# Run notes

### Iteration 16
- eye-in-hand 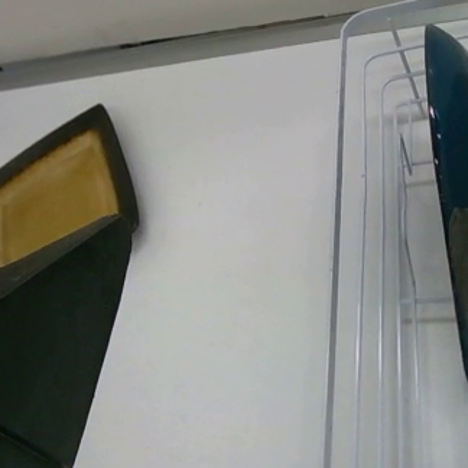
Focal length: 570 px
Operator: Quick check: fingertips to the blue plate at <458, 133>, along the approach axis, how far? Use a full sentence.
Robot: Ignoring sideways offset, the blue plate at <458, 133> is ahead of the fingertips along the tool axis by 0.114 m.

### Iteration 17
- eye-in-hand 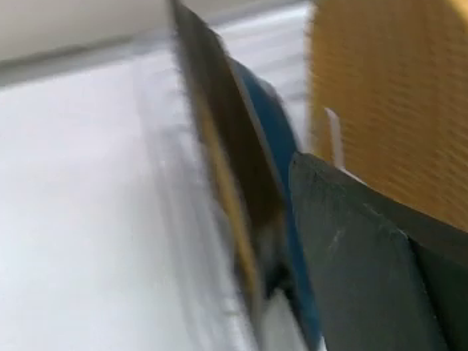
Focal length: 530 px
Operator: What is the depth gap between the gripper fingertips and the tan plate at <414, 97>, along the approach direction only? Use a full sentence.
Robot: In the gripper's forward direction, the gap from the tips to the tan plate at <414, 97> measures 0.118 m.
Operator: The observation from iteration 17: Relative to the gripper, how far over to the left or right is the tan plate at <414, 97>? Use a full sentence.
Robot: Measured sideways from the fingers, the position of the tan plate at <414, 97> is 0.158 m to the right.
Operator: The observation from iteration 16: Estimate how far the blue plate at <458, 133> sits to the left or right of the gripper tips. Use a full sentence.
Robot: The side offset from the fingertips to the blue plate at <458, 133> works out to 0.083 m to the right.
